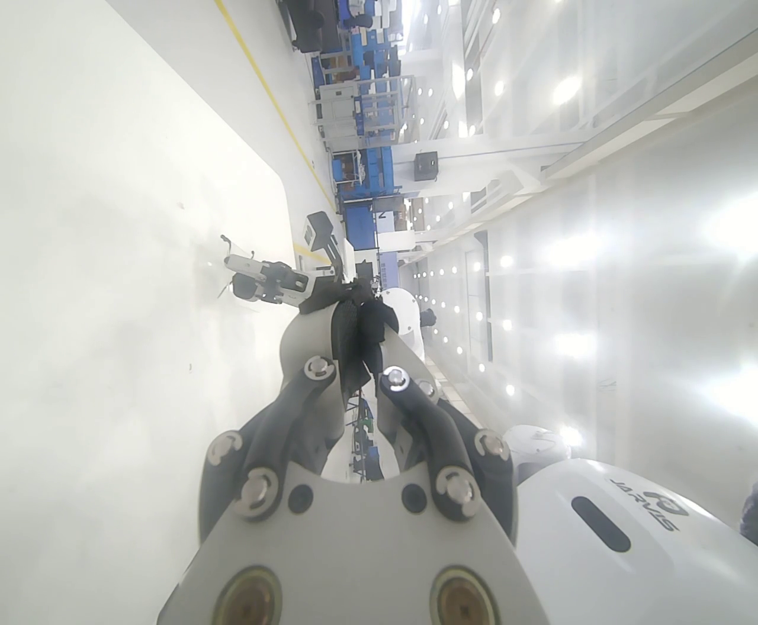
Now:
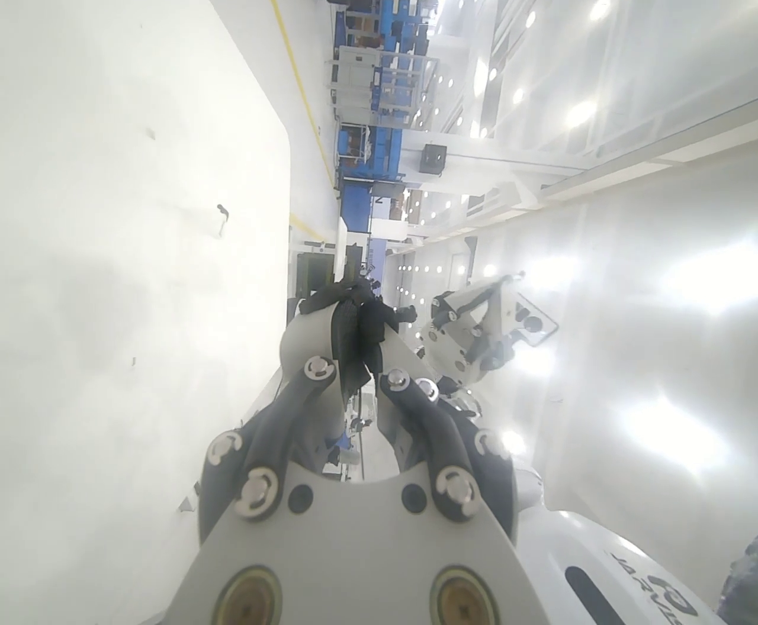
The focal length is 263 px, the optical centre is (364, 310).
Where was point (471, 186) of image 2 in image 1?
[469, 183]
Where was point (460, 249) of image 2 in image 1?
[472, 246]
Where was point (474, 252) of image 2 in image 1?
[487, 246]
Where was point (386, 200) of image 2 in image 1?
[389, 214]
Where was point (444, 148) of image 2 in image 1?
[435, 153]
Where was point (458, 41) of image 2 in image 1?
[430, 53]
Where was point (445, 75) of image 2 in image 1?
[423, 86]
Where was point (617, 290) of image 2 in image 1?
[648, 256]
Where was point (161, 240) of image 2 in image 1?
[190, 279]
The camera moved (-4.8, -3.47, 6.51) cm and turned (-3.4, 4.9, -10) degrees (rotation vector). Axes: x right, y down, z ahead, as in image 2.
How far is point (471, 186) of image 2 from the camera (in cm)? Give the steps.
Match in image 1: (469, 183)
Lens distortion: small
With the camera's turn undone = (469, 183) rotated by (3.4, -4.9, 10) degrees = (468, 186)
Disparity in x = 468 - 471 = -3 px, too small to triangulate
Depth: about 706.7 cm
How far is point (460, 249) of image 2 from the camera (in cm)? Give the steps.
Match in image 1: (472, 246)
Lens distortion: small
With the camera's turn undone = (472, 246) rotated by (3.4, -4.9, 10) degrees = (458, 249)
Disparity in x = 458 - 460 = -2 px, too small to triangulate
Depth: about 838.7 cm
